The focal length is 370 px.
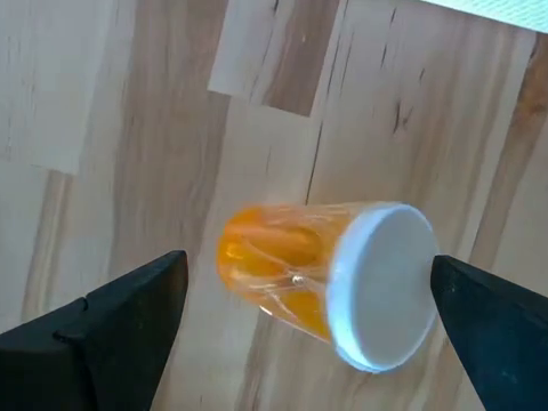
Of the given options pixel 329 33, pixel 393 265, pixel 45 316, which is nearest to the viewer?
pixel 45 316

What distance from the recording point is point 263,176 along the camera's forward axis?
16.2 centimetres

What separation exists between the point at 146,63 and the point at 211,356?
13.2 centimetres

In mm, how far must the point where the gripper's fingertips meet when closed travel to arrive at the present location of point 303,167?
65

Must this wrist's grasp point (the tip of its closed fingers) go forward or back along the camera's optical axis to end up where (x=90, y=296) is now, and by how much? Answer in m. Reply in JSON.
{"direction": "back", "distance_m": 0.032}

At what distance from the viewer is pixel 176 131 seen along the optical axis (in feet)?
0.52

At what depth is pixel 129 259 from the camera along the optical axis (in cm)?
16.3

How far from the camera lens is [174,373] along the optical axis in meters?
0.17

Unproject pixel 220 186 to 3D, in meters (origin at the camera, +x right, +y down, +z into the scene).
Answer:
(-0.023, -0.008, 0.162)

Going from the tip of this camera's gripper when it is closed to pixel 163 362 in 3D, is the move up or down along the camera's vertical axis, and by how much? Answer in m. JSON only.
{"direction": "down", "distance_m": 0.019}

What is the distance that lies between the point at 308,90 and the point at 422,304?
98 millimetres

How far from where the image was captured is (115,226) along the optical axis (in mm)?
161

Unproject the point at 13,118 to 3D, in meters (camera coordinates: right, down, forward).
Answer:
(-0.108, -0.036, 0.154)

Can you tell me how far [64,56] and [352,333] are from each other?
0.15m

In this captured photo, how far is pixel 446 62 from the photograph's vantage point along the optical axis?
0.528 ft

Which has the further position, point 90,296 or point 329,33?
point 329,33

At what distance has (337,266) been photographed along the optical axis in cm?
9.8

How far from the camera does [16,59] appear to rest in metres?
0.15

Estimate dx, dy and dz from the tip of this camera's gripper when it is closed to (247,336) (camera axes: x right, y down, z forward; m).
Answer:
(-0.025, 0.040, 0.061)

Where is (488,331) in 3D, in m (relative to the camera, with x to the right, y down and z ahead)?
(0.048, 0.029, 0.082)

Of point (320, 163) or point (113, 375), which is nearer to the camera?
point (113, 375)

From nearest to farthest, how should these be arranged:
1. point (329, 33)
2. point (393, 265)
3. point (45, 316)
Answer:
point (45, 316)
point (393, 265)
point (329, 33)

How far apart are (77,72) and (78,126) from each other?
22 mm

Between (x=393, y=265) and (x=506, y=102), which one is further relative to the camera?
(x=506, y=102)

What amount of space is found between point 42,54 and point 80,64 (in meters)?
0.01

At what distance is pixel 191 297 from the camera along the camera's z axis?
0.546ft

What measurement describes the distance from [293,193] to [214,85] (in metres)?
0.06
